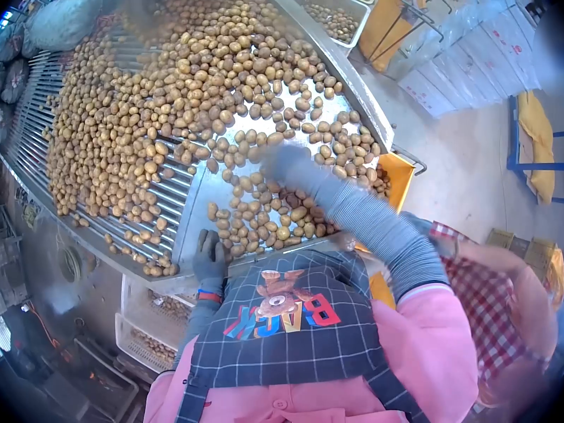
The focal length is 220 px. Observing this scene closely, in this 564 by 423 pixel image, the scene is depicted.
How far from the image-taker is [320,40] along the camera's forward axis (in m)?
0.446

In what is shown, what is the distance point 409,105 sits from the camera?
130.8cm

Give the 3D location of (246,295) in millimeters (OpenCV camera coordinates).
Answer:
(-54, 129, 313)

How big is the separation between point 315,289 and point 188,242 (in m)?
0.430

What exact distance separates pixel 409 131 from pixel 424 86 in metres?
0.391

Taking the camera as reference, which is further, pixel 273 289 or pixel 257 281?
pixel 257 281

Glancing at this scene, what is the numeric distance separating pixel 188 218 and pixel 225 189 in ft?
0.451

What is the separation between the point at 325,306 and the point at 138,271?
60.1 cm

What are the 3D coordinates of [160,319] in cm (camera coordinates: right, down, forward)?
(-69.3, 63.0, 99.2)

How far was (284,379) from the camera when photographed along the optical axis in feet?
0.554

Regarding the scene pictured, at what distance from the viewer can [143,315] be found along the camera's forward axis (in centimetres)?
92.8

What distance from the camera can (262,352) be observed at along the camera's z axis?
20.0cm

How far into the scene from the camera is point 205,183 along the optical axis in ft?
1.817

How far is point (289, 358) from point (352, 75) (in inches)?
23.94

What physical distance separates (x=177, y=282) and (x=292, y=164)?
446 mm

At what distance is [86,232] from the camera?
0.545m

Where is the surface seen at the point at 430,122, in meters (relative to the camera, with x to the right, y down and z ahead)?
(1.184, -0.691, 1.314)

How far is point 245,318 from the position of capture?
25.9 cm

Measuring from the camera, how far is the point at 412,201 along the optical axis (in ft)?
4.729
